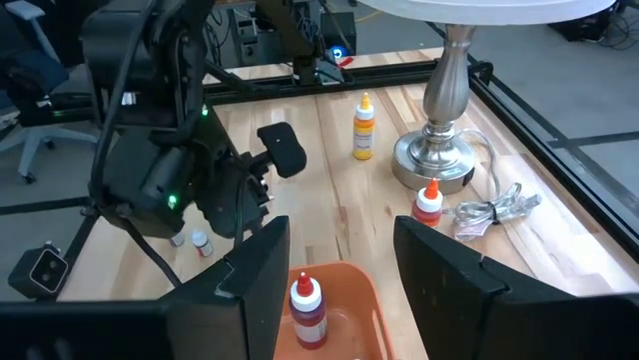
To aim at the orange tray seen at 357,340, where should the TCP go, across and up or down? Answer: Right 3.2 centimeters, then down 22.7 centimeters.
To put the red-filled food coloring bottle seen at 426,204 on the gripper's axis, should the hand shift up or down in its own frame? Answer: Down.
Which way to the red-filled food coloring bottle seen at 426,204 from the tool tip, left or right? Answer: Right.
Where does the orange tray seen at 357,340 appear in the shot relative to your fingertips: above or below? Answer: Below.
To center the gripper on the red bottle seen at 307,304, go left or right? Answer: Left.
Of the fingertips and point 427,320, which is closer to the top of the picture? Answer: The fingertips.
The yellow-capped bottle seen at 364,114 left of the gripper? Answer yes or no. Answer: No.
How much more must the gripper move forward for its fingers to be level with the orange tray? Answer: 16.7 centimeters.
